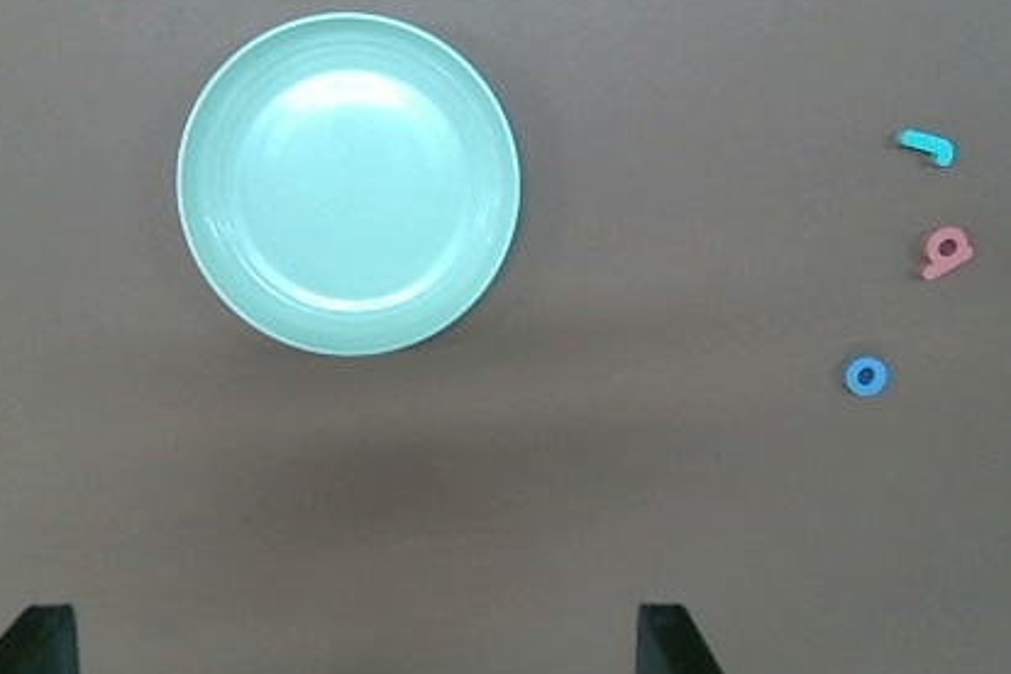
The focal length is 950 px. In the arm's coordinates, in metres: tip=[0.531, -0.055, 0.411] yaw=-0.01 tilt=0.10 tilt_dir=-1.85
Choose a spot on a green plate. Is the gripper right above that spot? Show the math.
Green plate: pixel (345, 184)
Where the gripper would land: (421, 244)
Gap right in the picture ≈ -0.044 m
Gap up in the picture ≈ 0.037 m
Picture right, in the arm's axes = (cos(yaw), sin(yaw)) = (cos(-0.01), sin(-0.01)) = (1.000, -0.010)
Picture up, in the arm's axes = (-sin(yaw), cos(yaw)) = (0.010, 1.000)
Move = gap right × picture right + gap up × picture up = -0.044 × (1.000, -0.010) + 0.037 × (0.010, 1.000) = (-0.044, 0.037) m
Goal = tip + move = (0.531, -0.055) + (-0.044, 0.037) = (0.487, -0.018) m
Distance to move = √((-0.044)² + 0.037²) = 0.057 m
Lined up (within 0.02 m)? 0.057 ≥ 0.02, so no
